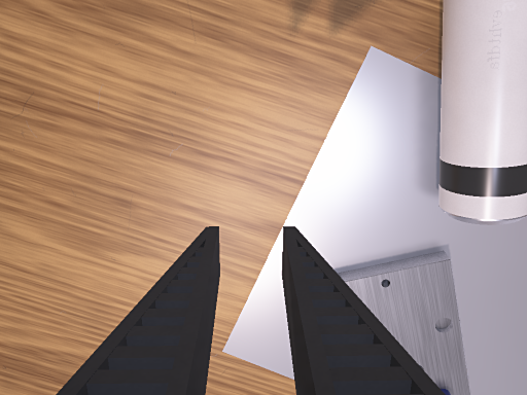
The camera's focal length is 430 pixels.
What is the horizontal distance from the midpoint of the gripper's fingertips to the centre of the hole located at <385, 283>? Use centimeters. 12.9
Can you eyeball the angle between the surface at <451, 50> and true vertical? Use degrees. 14
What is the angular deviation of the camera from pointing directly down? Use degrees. 18
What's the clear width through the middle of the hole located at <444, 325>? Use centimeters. 1.3
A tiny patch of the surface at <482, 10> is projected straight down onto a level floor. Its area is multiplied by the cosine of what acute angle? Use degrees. 36
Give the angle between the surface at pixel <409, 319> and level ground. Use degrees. 0
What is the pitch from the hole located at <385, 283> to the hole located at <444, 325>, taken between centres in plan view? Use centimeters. 5.6
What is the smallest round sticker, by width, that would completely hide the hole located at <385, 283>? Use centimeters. 0.6
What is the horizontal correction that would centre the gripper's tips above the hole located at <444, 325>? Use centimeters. 18.4
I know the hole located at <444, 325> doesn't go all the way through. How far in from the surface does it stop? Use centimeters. 0.4
